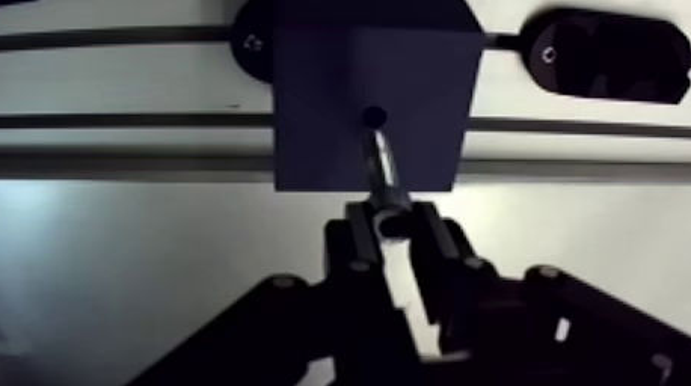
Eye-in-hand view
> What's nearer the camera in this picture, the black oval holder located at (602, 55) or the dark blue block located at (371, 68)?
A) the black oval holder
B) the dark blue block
B
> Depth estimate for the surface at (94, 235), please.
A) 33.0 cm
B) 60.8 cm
A
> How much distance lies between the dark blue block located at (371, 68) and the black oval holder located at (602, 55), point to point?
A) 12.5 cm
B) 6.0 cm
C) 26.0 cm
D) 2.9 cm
A
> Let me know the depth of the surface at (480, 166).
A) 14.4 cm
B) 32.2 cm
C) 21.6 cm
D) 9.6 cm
B
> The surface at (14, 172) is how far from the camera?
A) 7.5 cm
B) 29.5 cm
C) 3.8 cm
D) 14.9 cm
B
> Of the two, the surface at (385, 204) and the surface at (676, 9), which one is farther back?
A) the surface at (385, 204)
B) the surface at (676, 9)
B
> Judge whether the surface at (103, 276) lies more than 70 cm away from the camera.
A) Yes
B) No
B
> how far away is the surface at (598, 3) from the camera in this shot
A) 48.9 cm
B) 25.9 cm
B
